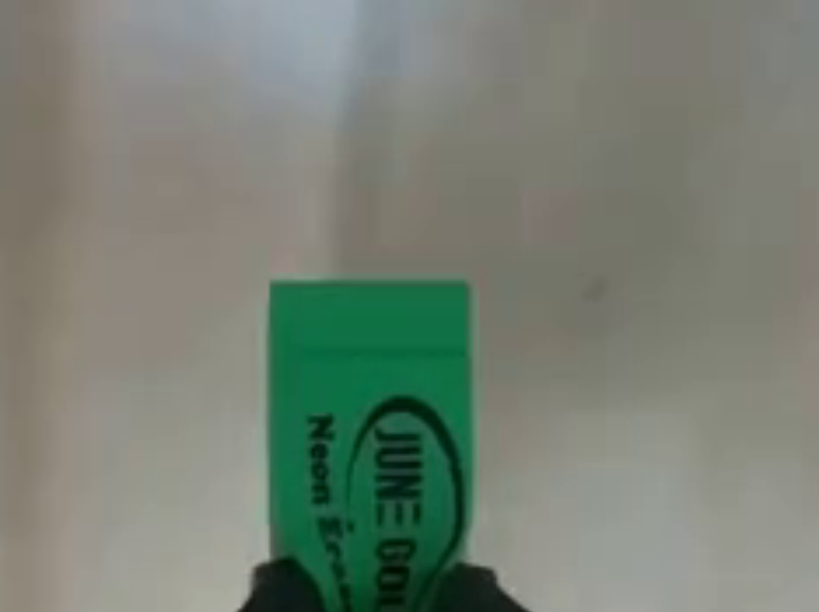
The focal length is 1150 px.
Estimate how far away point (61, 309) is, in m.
0.137
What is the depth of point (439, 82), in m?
0.120
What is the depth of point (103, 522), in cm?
14.8
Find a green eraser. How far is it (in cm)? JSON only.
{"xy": [372, 456], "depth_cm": 9.8}
